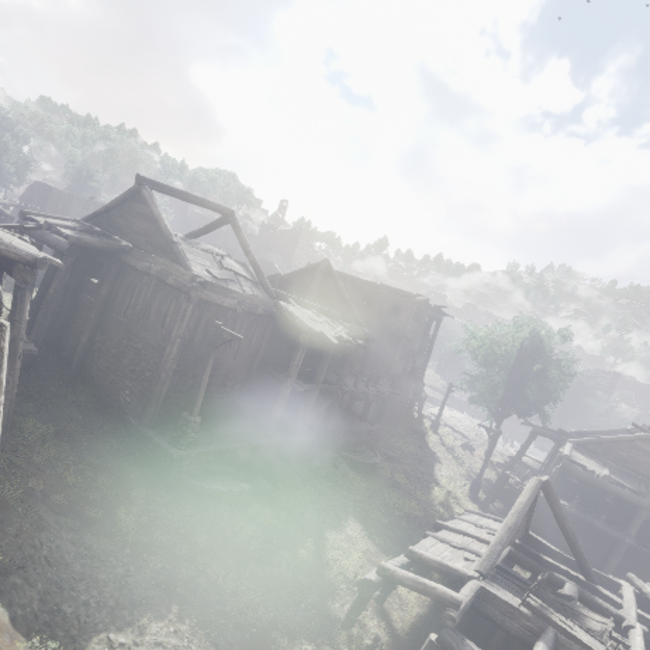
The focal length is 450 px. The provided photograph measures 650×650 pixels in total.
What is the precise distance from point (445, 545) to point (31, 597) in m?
13.4

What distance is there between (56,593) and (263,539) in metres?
7.07

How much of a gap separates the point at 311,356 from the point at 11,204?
37.9 m

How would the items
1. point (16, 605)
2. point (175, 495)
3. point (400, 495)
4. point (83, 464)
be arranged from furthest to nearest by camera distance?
point (400, 495) → point (175, 495) → point (83, 464) → point (16, 605)

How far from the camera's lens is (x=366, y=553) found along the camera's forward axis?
1770 centimetres

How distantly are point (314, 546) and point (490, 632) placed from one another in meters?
6.40

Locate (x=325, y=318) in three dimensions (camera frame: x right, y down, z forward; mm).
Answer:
(3, -212, 23083)

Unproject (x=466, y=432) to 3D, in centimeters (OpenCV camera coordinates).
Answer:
(1526, 1188, 4860)

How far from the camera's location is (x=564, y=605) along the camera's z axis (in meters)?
14.0

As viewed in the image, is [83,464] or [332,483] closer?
[83,464]

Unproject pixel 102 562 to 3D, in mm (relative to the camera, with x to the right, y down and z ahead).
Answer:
(-5870, 6261, 11104)

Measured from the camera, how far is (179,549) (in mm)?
12757

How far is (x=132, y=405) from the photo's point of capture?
1699 centimetres

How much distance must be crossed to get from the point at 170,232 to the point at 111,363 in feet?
19.3

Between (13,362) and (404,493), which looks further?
(404,493)

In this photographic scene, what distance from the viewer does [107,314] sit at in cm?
1880

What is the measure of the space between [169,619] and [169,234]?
13.3 m

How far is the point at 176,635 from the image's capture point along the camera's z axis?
1022 centimetres

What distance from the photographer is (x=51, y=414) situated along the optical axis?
15532 millimetres

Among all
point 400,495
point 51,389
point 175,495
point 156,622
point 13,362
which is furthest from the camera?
point 400,495

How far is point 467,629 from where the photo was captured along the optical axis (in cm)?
1322

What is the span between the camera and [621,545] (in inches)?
980

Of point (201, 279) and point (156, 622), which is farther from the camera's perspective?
point (201, 279)
